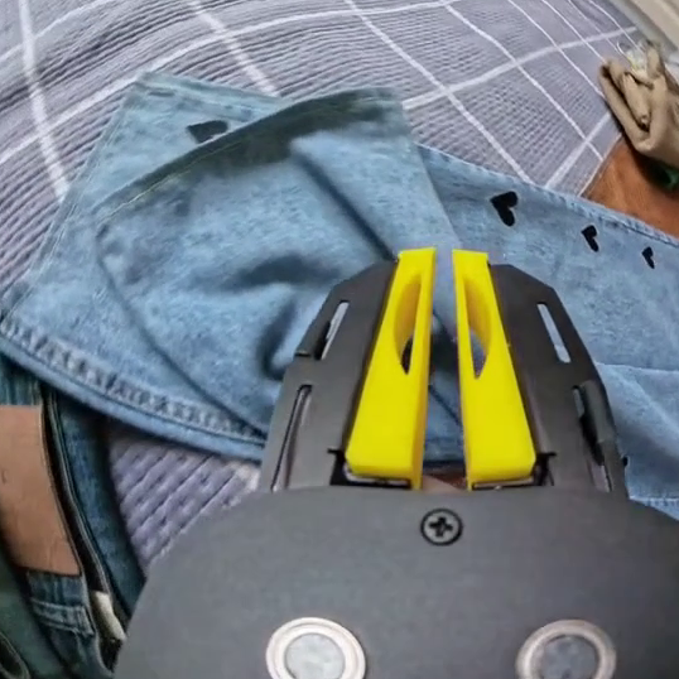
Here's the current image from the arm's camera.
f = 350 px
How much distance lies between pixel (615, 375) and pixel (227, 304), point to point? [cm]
They're about 70.8 cm apart.
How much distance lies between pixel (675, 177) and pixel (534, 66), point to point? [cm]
They're about 69.8 cm apart.
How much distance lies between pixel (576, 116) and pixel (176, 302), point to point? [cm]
They're about 122.3 cm apart.
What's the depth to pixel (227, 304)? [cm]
Pixel (227, 304) sits about 50.2 cm away.
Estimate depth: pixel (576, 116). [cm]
I'd estimate 80.8 cm.
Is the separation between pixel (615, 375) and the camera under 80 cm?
Yes.
